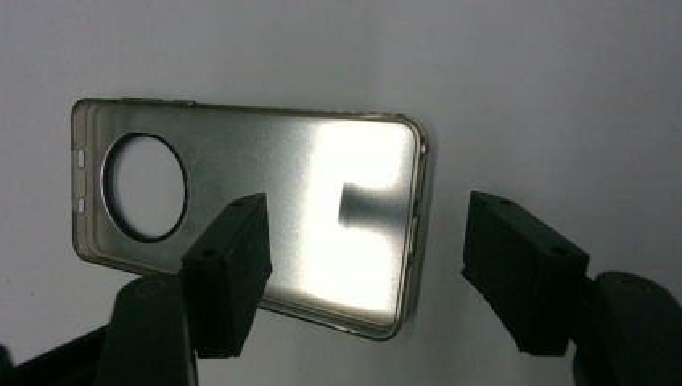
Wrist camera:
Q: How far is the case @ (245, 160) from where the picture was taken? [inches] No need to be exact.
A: 6 inches
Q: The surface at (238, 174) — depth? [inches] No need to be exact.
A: 6 inches
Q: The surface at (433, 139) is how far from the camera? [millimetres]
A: 121 millimetres
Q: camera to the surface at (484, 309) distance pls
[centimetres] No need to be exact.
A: 12 centimetres
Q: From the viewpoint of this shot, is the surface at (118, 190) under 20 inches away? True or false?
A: true
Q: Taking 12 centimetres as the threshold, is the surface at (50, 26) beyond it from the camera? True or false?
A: true
